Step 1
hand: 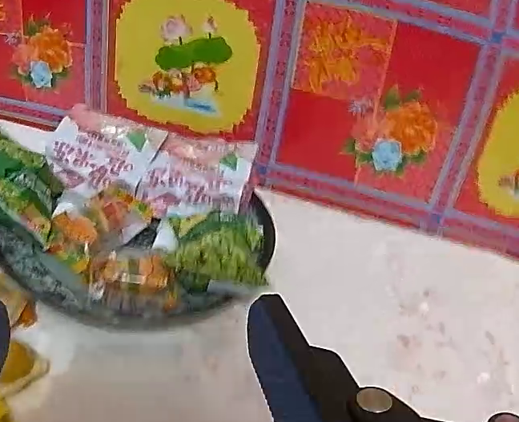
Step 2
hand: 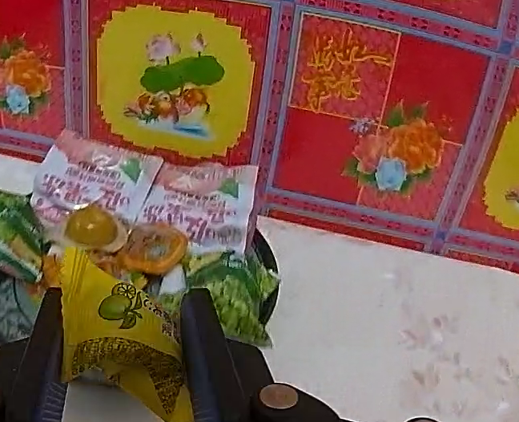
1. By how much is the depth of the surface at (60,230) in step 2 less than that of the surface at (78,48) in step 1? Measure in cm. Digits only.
10.3
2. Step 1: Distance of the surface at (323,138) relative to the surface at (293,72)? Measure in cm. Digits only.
5.4
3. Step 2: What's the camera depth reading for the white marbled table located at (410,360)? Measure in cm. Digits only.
26.2
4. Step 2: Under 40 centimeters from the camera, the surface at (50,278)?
yep
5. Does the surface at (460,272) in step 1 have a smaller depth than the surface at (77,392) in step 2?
nope
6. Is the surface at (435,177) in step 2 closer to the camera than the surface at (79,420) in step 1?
nope
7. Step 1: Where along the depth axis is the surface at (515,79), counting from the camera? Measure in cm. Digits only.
30.7
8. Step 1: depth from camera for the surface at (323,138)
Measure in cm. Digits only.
36.5
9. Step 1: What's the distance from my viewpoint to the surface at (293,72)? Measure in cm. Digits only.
34.3
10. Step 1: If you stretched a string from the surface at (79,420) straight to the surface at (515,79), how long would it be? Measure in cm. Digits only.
33.7
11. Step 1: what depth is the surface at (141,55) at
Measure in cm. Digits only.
35.7
